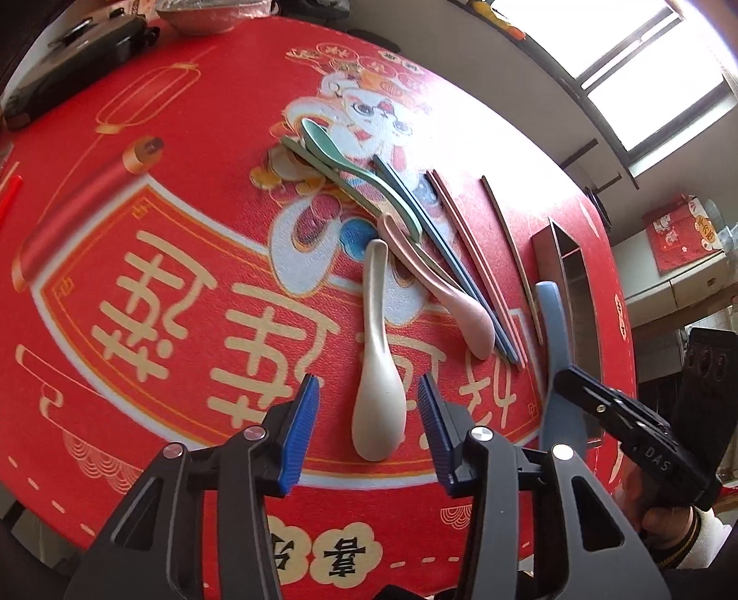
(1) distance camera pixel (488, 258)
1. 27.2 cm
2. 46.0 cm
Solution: 1
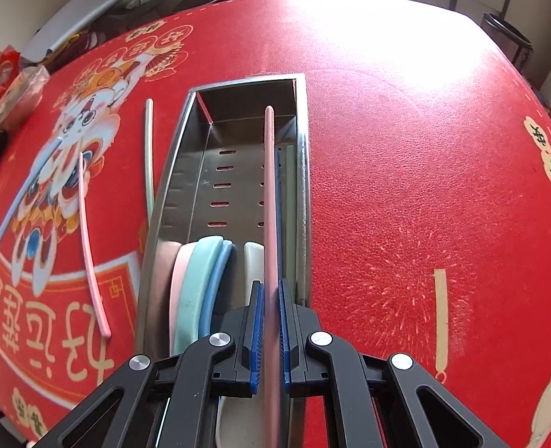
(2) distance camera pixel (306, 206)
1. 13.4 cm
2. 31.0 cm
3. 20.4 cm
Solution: 1
